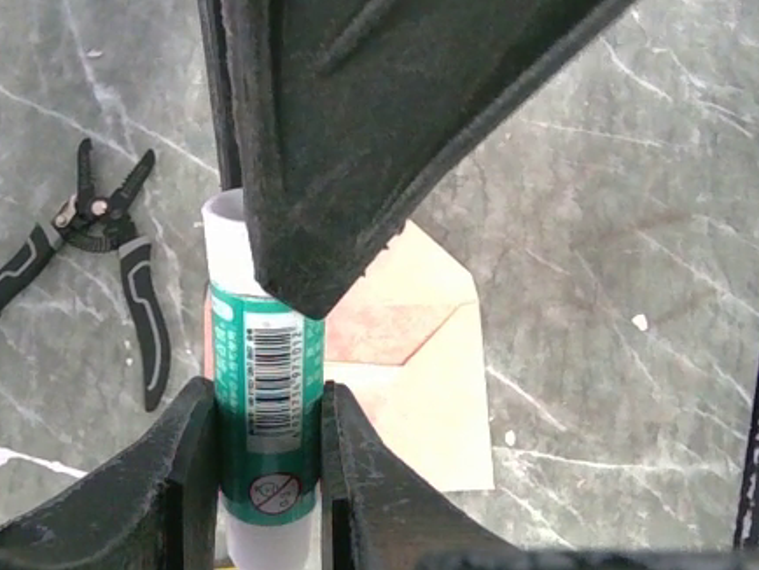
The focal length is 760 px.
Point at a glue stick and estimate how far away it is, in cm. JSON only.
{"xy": [264, 336], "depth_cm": 12.0}
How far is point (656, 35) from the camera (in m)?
0.50
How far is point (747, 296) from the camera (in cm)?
45.5
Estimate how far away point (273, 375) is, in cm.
12.3
